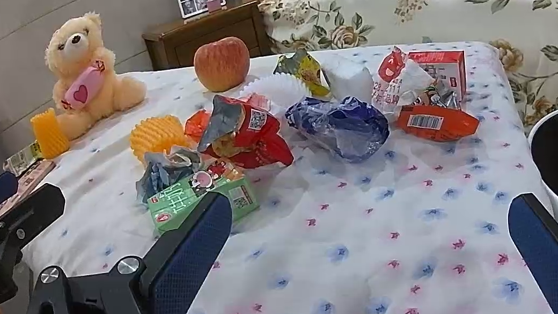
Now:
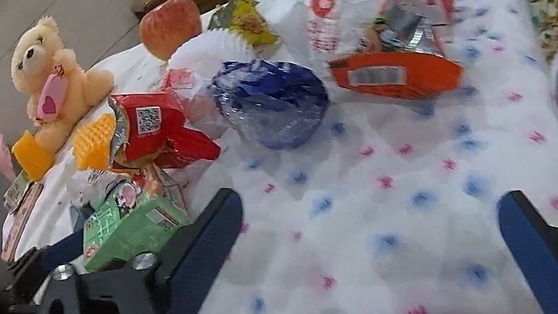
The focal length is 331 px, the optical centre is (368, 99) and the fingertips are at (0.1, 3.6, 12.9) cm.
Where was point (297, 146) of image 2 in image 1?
[361, 161]
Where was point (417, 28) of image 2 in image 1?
[449, 97]
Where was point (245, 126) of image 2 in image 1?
[335, 139]
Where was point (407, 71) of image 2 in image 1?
[444, 121]
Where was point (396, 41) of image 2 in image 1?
[439, 102]
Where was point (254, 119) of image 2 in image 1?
[343, 136]
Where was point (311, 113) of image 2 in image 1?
[377, 140]
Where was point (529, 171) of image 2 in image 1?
[515, 182]
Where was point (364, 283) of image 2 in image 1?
[419, 234]
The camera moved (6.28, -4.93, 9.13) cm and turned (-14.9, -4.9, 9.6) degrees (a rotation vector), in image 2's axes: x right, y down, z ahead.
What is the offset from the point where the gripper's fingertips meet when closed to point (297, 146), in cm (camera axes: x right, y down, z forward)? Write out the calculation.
In image 1: (361, 161)
Lens distortion: small
Corrected for the turn = (361, 161) rotated by (14.9, 4.9, -9.6) degrees = (392, 72)
Shift in x = 392 - 297 = 95 px
Pixels from centre = 392 - 368 = 24 px
Depth = (focal length · move right - pixels from centre · move ahead) / shift = (331 · 6.28 - 24 · 9.13) / 95 = (2078.68 - 219.12) / 95 = 1859.56 / 95 = 19.6 cm
Right of the camera = (x - centre x) · depth / focal length = (297 - 368) · 19.6 / 331 = -4.2 cm
Down from the camera = (y - centre y) · depth / focal length = (146 - 99) · 19.6 / 331 = 2.8 cm
Offset = (right, down, depth) - fingertips = (-4.2, 2.8, 19.6) - (0.1, 3.6, 12.9) = (-4.3, -0.8, 6.7) cm
If I closed now, would that point be between the fingertips? no
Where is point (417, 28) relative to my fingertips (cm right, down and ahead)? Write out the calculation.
In image 1: (449, 97)
Lens distortion: small
Corrected for the turn = (449, 97) rotated by (14.9, 4.9, -9.6) degrees = (475, -9)
Shift in x = 475 - 417 = 58 px
Pixels from centre = 475 - 368 = 107 px
Depth = (focal length · move right - pixels from centre · move ahead) / shift = (331 · 6.28 - 107 · 9.13) / 58 = (2078.68 - 976.91) / 58 = 1101.77 / 58 = 19.0 cm
Right of the camera = (x - centre x) · depth / focal length = (417 - 368) · 19.0 / 331 = 2.8 cm
Down from the camera = (y - centre y) · depth / focal length = (28 - 99) · 19.0 / 331 = -4.1 cm
Offset = (right, down, depth) - fingertips = (2.8, -4.1, 19.0) - (0.1, 3.6, 12.9) = (2.7, -7.7, 6.1) cm
If I closed now, would that point be between the fingertips? no
